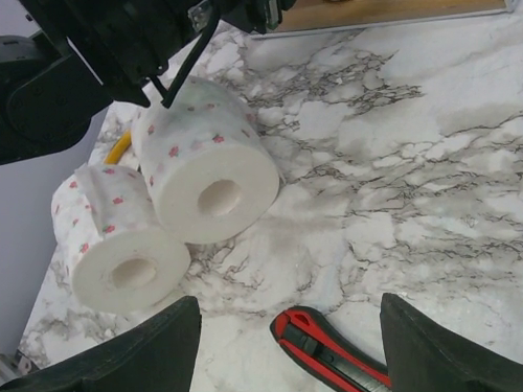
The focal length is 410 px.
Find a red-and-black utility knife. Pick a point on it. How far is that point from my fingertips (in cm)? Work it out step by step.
Where the fingertips would meet: at (288, 305), depth ≈ 14.9 cm
Red-and-black utility knife: at (300, 329), depth ≈ 31.1 cm
Forward = object depth - fingertip depth = 31.1 - 14.9 = 16.2 cm
Right of the fingertips ≈ 0.3 cm
Down from the fingertips ≈ 4.0 cm
Total distance = sqrt(forward^2 + right^2 + down^2) = sqrt(16.2^2 + 0.3^2 + 4.0^2) = 16.7 cm
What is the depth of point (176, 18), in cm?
27.4
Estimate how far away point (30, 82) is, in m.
0.234
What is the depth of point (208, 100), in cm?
35.6
